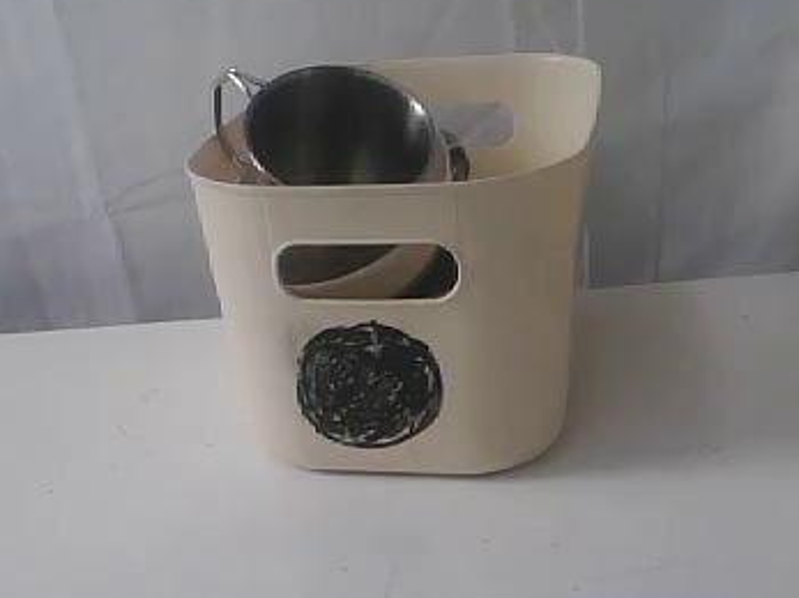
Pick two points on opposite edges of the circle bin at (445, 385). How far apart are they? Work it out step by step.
True span ~ 15.5 cm
Edges: (212, 264), (574, 264)
Apparent span = 574 - 212 = 362 px
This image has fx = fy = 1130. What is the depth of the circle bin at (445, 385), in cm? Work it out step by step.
Depth = focal length * true span / apparent span = 1130 * 15.5 / 362 = 48.4 cm
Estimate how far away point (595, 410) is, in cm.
57.2
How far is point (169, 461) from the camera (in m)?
0.57
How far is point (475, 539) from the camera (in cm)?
48.2
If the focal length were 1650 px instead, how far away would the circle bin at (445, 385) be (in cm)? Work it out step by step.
Depth = focal length * true span / apparent span = 1650 * 15.5 / 362 = 70.6 cm
